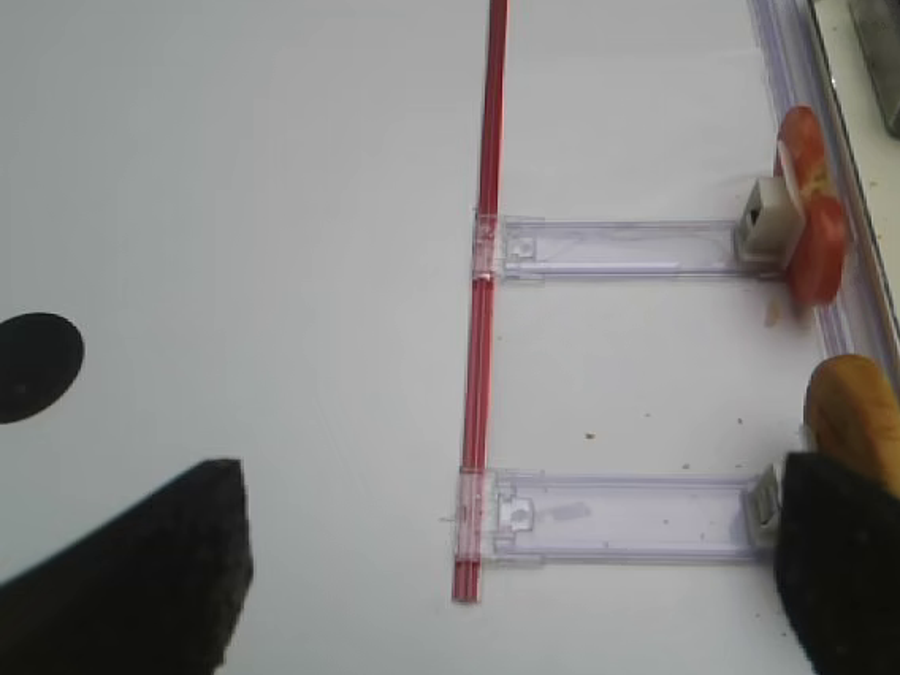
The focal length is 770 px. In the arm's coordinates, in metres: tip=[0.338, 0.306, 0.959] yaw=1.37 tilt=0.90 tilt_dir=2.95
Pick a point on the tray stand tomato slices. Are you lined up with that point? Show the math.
Tray stand tomato slices: pixel (812, 225)
Going straight down, the gripper lands at: (513, 672)
Gap right in the image ≈ 0.128 m
Gap up in the image ≈ 0.166 m
Image right, in the arm's axes = (cos(yaw), sin(yaw)) = (cos(1.37), sin(1.37)) = (0.199, 0.980)
Image up, in the arm's axes = (-sin(yaw), cos(yaw)) = (-0.980, 0.199)
Move = gap right · image right + gap up · image up = 0.128 · (0.199, 0.980) + 0.166 · (-0.980, 0.199) = (-0.137, 0.158) m
Goal = tip + move = (0.338, 0.306) + (-0.137, 0.158) = (0.201, 0.464) m
Length of the move = √((-0.137)² + 0.158²) = 0.209 m
Lined up (within 0.02 m)? 0.209 ≥ 0.02, so no
